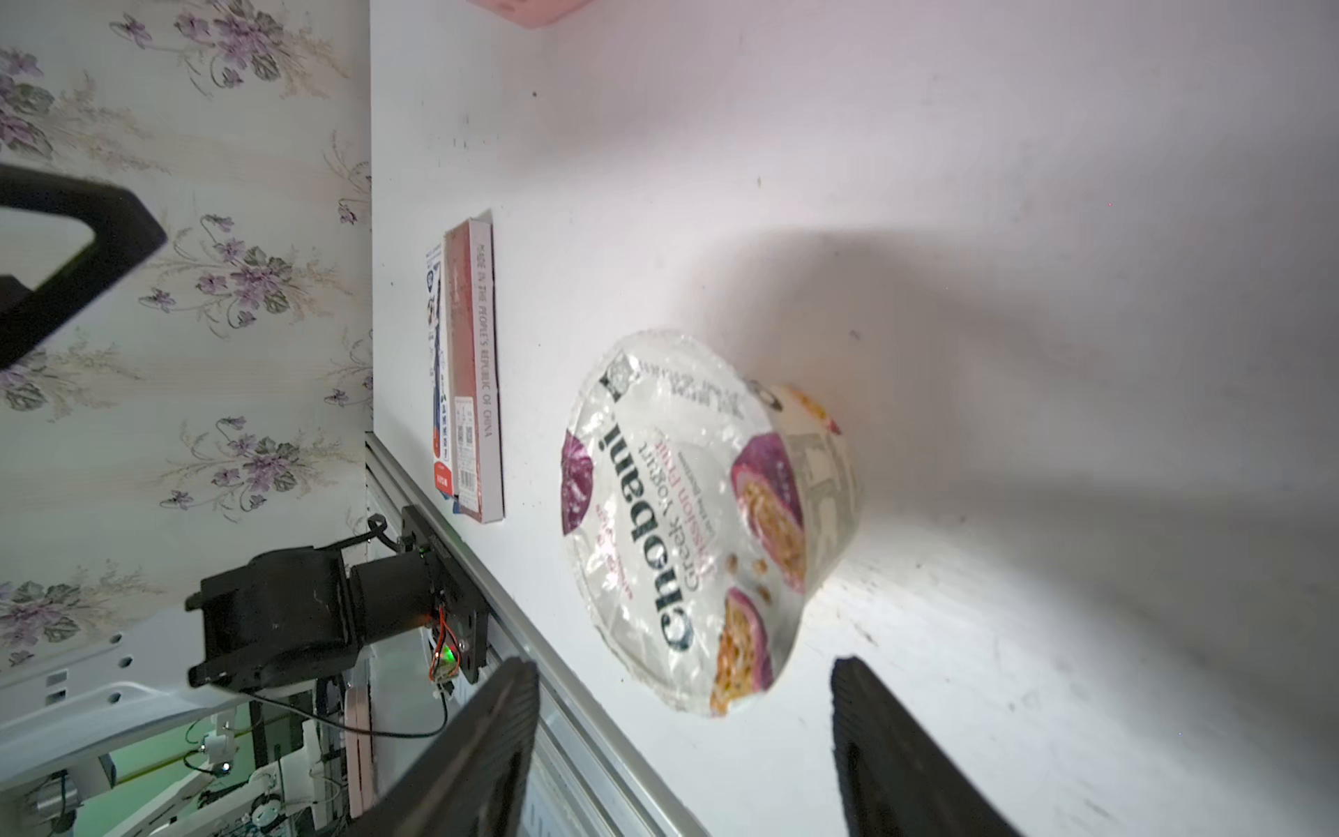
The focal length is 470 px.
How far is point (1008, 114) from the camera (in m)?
0.11
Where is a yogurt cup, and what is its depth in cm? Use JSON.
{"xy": [708, 478], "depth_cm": 10.1}
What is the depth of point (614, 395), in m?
0.12
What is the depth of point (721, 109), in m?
0.17
